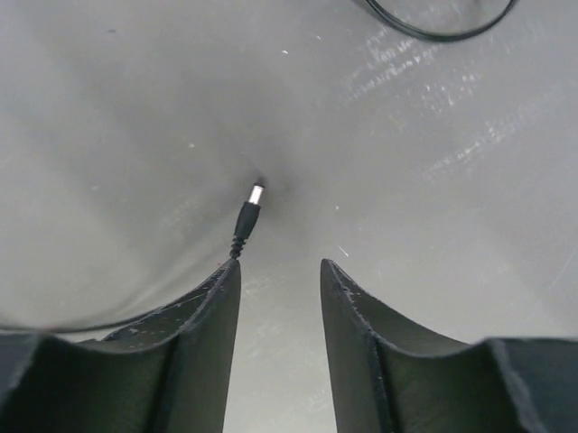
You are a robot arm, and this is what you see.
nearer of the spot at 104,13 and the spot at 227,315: spot at 227,315
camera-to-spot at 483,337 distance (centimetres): 19.3
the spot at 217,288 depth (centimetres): 10.7
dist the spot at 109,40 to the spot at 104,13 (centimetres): 1.0
